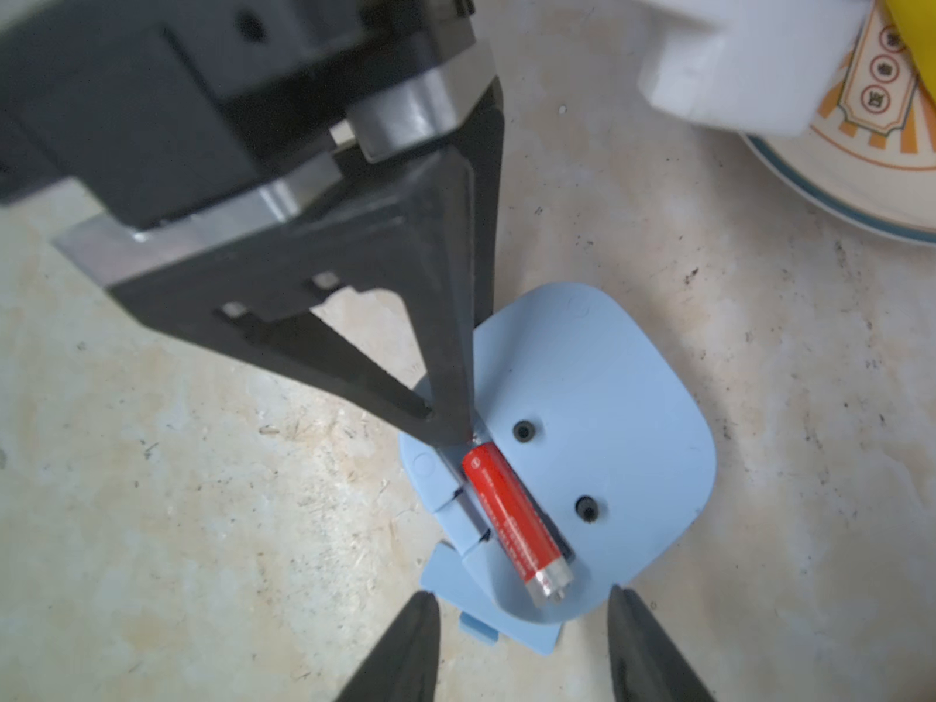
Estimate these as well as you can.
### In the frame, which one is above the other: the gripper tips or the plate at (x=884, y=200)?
the plate at (x=884, y=200)

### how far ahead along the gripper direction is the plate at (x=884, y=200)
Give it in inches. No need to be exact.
4 in

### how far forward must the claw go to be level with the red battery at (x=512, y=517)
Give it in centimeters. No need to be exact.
3 cm

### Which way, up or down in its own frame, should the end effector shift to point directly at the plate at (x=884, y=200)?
up

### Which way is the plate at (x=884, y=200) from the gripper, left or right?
right

